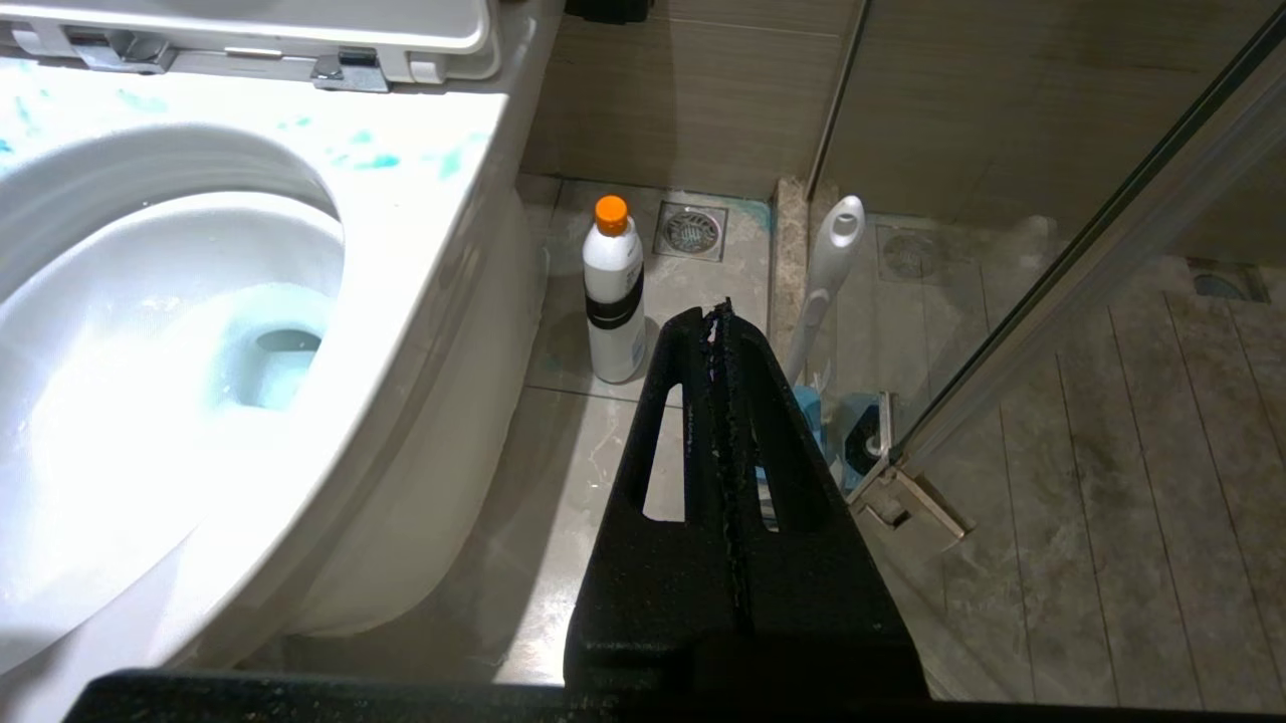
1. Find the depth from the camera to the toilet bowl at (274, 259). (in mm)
551 mm
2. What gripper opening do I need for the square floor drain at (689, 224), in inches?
3.9 in
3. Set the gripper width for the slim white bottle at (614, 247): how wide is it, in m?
0.061 m
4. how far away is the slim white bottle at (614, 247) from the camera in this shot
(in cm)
63.6 cm
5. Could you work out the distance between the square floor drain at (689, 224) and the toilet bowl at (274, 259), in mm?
584 mm
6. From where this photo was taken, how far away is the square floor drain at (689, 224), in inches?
38.5 in
